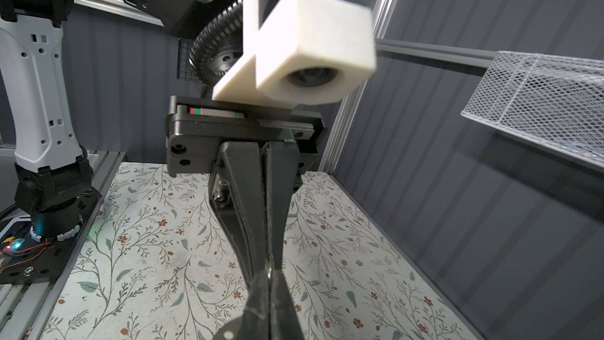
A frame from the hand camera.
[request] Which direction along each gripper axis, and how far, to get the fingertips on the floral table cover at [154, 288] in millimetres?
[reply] 188 to the left, 270 down, 182 forward
